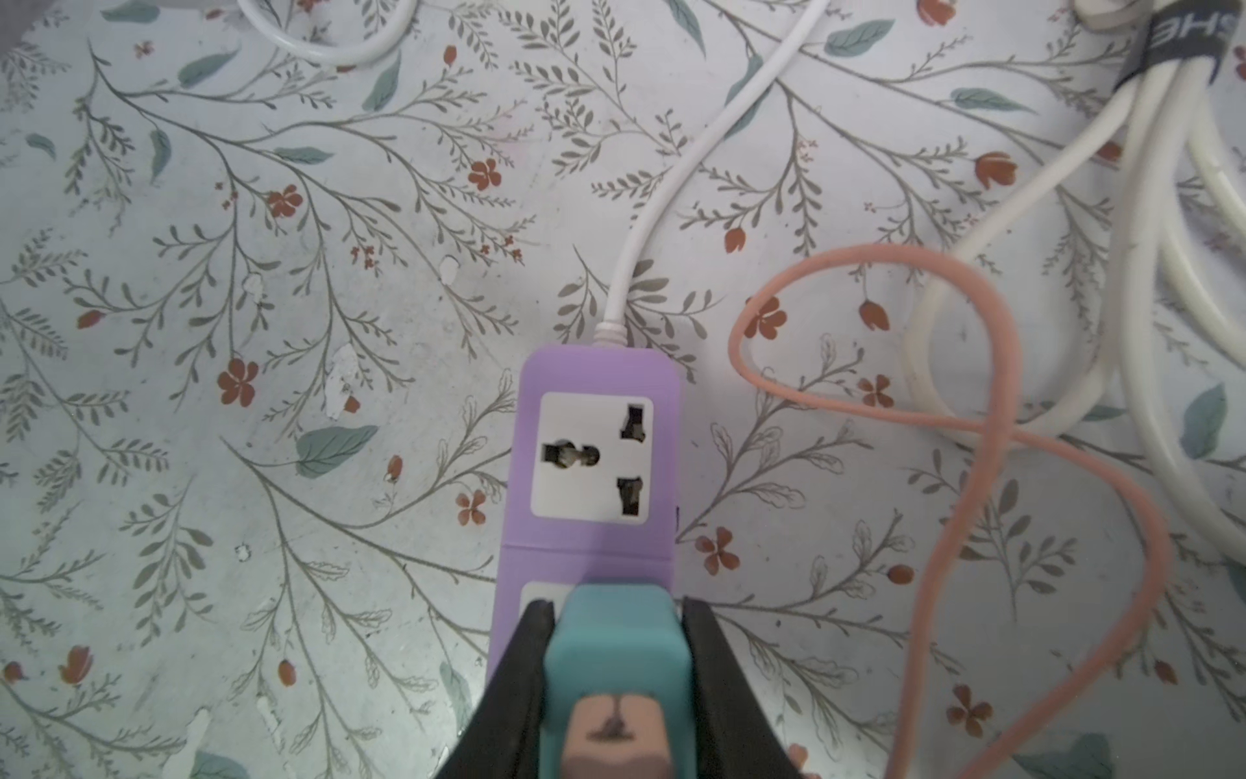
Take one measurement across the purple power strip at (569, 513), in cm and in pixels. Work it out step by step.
Actual size ≈ 4.6 cm
Edge pixels: (506, 506), (675, 525)
Apparent size = √((675 - 506)² + (525 - 506)²) = 170 px
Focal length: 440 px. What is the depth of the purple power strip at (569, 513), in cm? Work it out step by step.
Distance from the camera = focal length × actual size / apparent size = 440 × 4.6 / 170 = 11.9 cm
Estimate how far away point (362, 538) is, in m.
0.158
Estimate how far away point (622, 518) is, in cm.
11.7
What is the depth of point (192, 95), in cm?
20.9
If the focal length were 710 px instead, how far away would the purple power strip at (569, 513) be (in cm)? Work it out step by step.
Distance from the camera = focal length × actual size / apparent size = 710 × 4.6 / 170 = 19.2 cm
